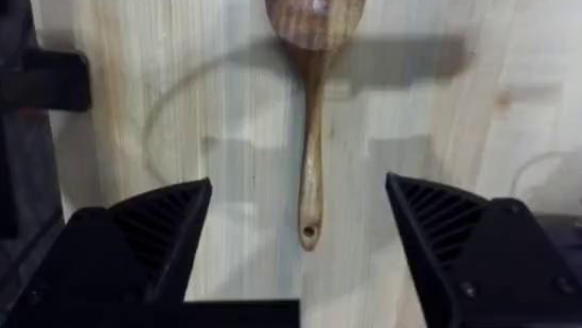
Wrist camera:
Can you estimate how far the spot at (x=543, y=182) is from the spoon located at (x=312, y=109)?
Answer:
My estimate is 19.4 centimetres.
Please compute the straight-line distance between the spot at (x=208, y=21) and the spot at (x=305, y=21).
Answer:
Best guess: 7.6 centimetres.
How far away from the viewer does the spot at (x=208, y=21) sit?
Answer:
29.2 centimetres.
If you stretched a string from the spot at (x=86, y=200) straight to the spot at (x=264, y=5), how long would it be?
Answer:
Roughly 23.3 centimetres.
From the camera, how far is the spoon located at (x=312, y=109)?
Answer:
Its depth is about 29.8 centimetres.
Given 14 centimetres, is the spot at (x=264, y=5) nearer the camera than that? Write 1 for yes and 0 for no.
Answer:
0
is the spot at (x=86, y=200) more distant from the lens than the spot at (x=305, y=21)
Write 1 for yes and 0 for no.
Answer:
1
